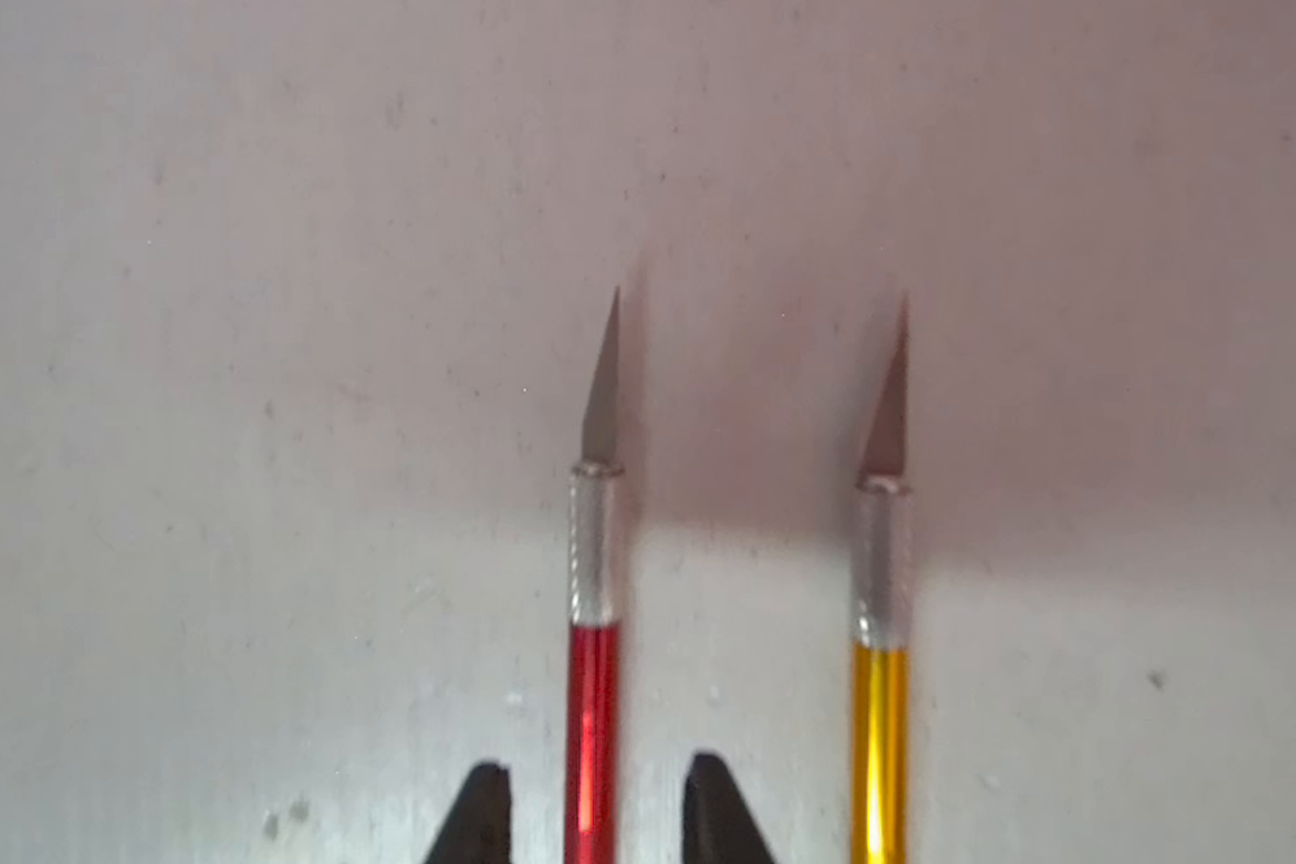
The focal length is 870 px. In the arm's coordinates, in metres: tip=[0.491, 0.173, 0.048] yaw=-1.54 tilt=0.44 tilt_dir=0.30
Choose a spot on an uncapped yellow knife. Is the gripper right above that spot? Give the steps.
Uncapped yellow knife: at (883, 789)
Spot straight below the gripper: (638, 668)
Offset right in the image ≈ 0.036 m
Offset up in the image ≈ -0.014 m
Image right, in the arm's axes = (cos(yaw), sin(yaw)) = (cos(-1.54), sin(-1.54)) = (0.031, -1.000)
Image up, in the arm's axes = (-sin(yaw), cos(yaw)) = (1.000, 0.031)
Move = offset right × image right + offset up × image up = 0.036 × (0.031, -1.000) + (-0.014) × (1.000, 0.031) = (-0.013, -0.036) m
New position = tip + move = (0.491, 0.173) + (-0.013, -0.036) = (0.478, 0.137) m
Length of the move = √((-0.013)² + (-0.036)²) = 0.038 m
Lined up (within 0.02 m)? 0.038 ≥ 0.02, so no
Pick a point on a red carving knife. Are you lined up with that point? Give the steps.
Red carving knife: at (590, 750)
Spot straight below the gripper: (638, 668)
Offset right in the image ≈ -0.007 m
Offset up in the image ≈ -0.012 m
Image right, in the arm's axes = (cos(yaw), sin(yaw)) = (cos(-1.54), sin(-1.54)) = (0.031, -1.000)
Image up, in the arm's axes = (-sin(yaw), cos(yaw)) = (1.000, 0.031)
Move = offset right × image right + offset up × image up = -0.007 × (0.031, -1.000) + (-0.012) × (1.000, 0.031) = (-0.012, 0.007) m
New position = tip + move = (0.491, 0.173) + (-0.012, 0.007) = (0.479, 0.180) m
Length of the move = √((-0.012)² + 0.007²) = 0.014 m
Lined up (within 0.02 m)? 0.014 < 0.02, so yes
